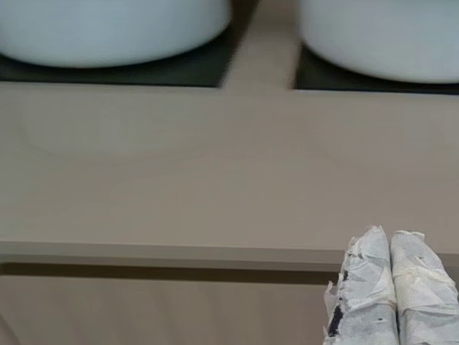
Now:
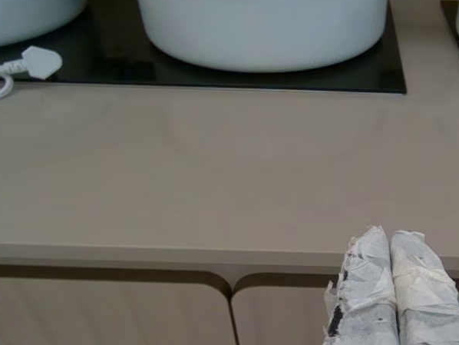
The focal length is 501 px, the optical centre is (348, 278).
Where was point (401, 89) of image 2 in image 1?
[215, 83]
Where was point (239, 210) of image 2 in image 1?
out of view
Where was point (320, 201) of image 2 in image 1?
[75, 192]
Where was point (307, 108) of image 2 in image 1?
[114, 103]
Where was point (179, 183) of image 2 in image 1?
out of view
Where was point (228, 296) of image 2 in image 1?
out of view
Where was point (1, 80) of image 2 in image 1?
out of view
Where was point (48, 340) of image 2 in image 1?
out of view
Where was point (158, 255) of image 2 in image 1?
out of view
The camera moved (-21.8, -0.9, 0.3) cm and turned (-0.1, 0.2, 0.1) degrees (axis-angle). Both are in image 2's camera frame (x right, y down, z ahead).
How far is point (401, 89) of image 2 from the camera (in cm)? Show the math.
Match in image 1: (215, 83)
Lens distortion: small
Corrected for the turn = (215, 83) rotated by (0.1, -0.2, -0.1) degrees = (213, 82)
Parallax in x = 213 - 401 = -188 px
Pixels from centre = 213 - 348 = -135 px
Depth = (focal length * move right - pixels from centre * move ahead) / parallax = (501 * (-21.8) - (-135) * 0.3) / (-188) = (-10921.8 - (-40.5)) / (-188) = -10881.3 / (-188) = 57.9 cm
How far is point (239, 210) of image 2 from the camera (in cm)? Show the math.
Match in image 1: out of view, so can't triangulate
Depth by eye ~ 41.8 cm
